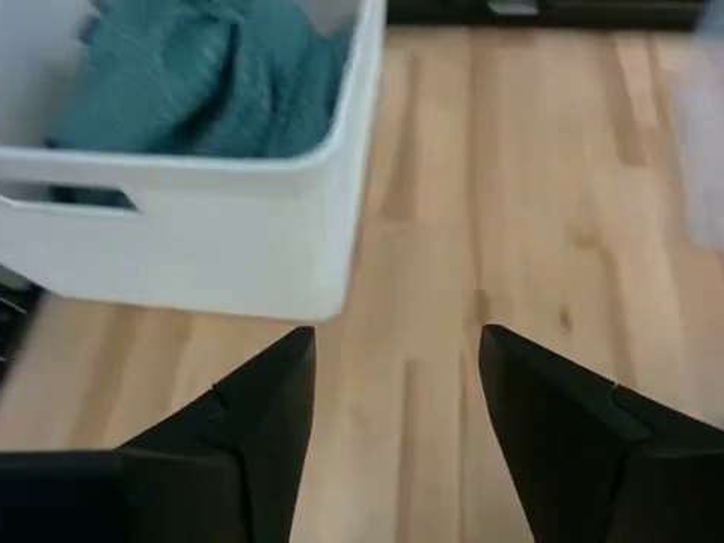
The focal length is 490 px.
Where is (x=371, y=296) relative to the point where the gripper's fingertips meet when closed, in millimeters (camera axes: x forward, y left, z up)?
(305, 3, -3)

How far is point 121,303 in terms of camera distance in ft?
1.376

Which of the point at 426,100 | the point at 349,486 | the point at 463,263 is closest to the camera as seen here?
the point at 349,486

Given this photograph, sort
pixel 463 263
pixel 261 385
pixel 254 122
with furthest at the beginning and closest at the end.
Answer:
pixel 463 263 → pixel 254 122 → pixel 261 385

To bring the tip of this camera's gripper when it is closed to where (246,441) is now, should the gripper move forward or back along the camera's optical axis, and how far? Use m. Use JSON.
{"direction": "back", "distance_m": 0.049}

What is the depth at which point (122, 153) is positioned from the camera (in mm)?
272

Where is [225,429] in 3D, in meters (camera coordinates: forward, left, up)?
(0.062, 0.017, -0.020)

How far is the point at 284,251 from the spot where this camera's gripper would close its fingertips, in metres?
0.183

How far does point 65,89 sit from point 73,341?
22.1cm

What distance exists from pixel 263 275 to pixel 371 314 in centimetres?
11.9

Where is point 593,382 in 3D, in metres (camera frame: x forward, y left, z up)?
(0.078, -0.037, -0.018)

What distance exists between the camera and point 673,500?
2.09 inches

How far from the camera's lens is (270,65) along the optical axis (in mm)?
273

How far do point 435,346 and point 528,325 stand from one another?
0.078 metres

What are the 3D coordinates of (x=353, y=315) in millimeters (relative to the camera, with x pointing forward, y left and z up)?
(406, 7, -37)

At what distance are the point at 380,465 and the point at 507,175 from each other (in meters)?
0.289

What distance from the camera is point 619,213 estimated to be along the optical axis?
44.3cm

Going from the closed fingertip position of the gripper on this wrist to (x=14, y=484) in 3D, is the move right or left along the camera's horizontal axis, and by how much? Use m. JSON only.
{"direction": "left", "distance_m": 0.035}

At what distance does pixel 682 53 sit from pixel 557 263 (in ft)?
1.068

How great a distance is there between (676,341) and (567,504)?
378mm

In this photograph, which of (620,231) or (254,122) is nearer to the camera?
(254,122)

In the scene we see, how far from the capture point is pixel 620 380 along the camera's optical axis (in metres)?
0.370

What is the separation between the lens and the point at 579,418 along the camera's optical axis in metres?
0.070

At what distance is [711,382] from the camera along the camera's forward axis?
36.7 centimetres

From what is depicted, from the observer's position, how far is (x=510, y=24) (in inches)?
22.55

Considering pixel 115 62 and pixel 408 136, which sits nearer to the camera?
pixel 115 62

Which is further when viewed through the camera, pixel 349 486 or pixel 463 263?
pixel 463 263
